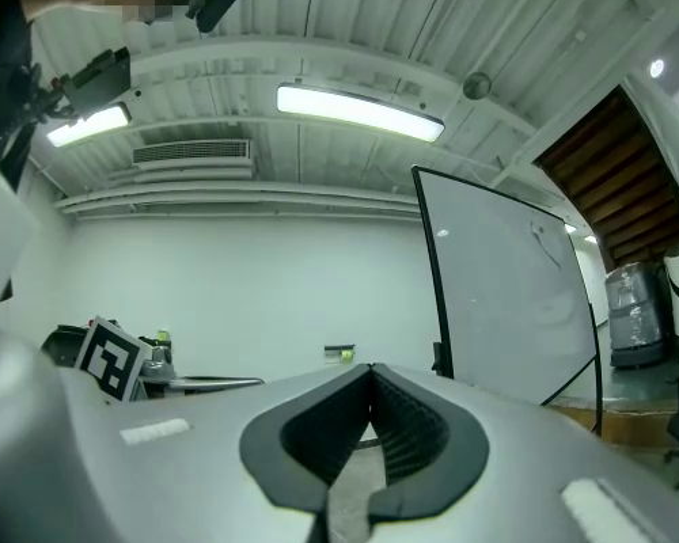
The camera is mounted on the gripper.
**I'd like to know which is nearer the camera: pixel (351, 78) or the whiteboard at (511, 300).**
The whiteboard at (511, 300)

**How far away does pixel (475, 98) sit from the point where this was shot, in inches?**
~34.6 in

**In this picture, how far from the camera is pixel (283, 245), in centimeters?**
~223.2 cm

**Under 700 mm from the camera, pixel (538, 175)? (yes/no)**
No

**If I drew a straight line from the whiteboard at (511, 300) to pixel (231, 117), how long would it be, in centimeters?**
~204.8 cm

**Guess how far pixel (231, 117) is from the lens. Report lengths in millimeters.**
~1286 mm

